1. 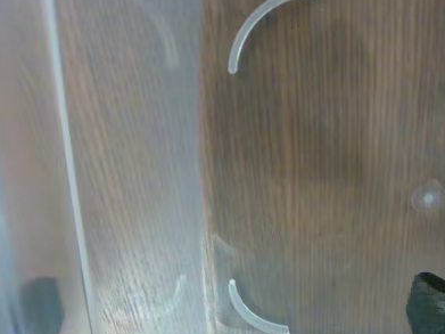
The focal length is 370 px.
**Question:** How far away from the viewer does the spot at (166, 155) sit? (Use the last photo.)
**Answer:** About 14.9 centimetres.

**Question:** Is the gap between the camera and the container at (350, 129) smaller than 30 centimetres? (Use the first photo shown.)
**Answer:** Yes.

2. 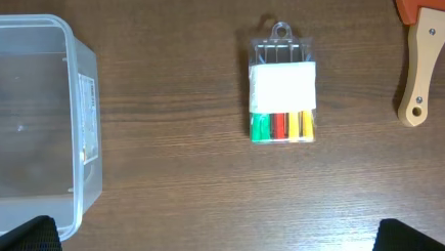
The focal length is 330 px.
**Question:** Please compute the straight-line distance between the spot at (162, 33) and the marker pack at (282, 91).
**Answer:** About 14.7 centimetres.

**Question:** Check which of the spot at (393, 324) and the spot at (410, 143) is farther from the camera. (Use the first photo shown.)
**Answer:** The spot at (393, 324).

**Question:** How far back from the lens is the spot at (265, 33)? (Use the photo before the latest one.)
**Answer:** About 12.8 centimetres.

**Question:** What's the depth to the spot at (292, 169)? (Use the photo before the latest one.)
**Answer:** About 14.4 centimetres.

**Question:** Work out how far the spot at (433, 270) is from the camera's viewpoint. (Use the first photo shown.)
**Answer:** About 15.2 centimetres.

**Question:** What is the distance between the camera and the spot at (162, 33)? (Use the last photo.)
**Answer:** About 36.4 centimetres.

